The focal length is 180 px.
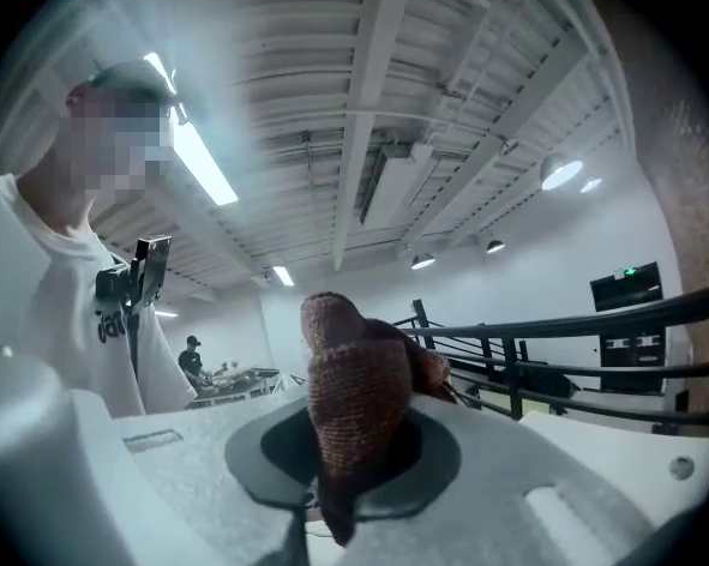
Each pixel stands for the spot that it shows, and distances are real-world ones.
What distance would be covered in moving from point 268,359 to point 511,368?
485.8cm

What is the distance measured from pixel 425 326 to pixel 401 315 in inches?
52.25

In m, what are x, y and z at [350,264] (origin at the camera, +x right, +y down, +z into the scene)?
(-0.098, -0.517, 5.022)

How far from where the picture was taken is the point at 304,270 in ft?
15.608

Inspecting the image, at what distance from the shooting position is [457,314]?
5.135 metres

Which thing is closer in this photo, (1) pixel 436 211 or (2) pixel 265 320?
(1) pixel 436 211

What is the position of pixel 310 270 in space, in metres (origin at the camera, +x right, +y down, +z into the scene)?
(-1.191, -0.344, 4.791)

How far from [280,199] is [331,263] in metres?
2.789

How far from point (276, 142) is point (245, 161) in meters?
0.383

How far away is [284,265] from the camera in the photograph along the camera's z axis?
4.345m

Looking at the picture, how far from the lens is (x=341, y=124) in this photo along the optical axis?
144.1cm

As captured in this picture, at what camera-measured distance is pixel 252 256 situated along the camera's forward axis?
11.101 feet

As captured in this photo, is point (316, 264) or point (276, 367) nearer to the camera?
point (276, 367)

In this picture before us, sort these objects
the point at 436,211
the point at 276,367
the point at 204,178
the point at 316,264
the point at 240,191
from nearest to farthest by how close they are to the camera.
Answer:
the point at 204,178
the point at 240,191
the point at 436,211
the point at 276,367
the point at 316,264

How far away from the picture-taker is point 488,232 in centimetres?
549.3

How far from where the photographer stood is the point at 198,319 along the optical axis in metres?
4.001

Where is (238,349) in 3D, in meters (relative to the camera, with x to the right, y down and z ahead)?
(-3.057, 1.726, 4.078)

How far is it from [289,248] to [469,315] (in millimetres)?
5557

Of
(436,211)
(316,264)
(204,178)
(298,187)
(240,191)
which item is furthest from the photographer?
(316,264)

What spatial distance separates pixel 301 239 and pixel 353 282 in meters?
2.000

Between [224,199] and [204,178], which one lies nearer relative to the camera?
[204,178]

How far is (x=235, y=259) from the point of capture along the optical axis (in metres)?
2.595

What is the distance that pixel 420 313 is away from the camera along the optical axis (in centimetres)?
368.6
